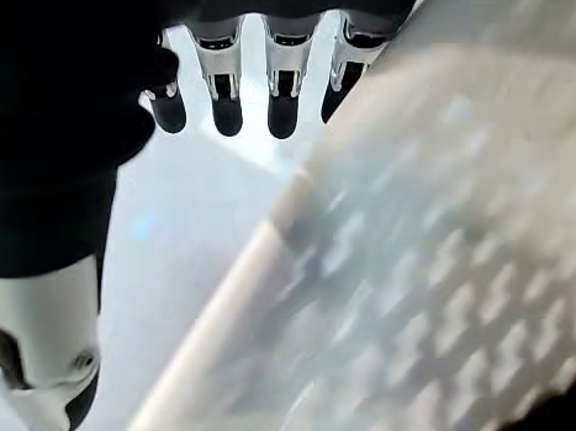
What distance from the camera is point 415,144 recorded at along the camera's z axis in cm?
8.6

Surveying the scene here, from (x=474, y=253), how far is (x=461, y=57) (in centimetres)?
4.1

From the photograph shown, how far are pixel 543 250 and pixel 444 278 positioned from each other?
0.069 feet

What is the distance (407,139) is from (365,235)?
0.022 metres

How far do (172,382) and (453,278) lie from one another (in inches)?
2.49

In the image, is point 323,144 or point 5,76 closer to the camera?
point 5,76

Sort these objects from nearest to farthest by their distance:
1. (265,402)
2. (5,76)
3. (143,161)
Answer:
(5,76) < (265,402) < (143,161)

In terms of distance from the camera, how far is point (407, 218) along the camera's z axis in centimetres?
8.5

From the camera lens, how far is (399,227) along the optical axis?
8.5 centimetres

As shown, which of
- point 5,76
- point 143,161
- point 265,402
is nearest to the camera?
point 5,76

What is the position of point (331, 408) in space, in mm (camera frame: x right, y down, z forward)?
(9, 40, 79)

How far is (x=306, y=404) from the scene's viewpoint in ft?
0.259

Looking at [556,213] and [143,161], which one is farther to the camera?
[143,161]

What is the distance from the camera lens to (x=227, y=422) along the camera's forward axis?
7.6cm

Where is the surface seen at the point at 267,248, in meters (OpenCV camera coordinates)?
(-0.005, 0.007, 0.083)

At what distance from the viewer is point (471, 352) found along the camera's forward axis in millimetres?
85

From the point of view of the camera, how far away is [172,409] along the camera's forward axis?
76 mm

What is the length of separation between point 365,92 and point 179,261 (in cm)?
33.6

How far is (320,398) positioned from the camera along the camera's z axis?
0.079 metres

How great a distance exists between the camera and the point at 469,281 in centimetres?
8.5

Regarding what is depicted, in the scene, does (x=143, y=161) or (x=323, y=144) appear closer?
(x=323, y=144)

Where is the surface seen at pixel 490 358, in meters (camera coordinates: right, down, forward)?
(0.042, 0.030, 0.084)
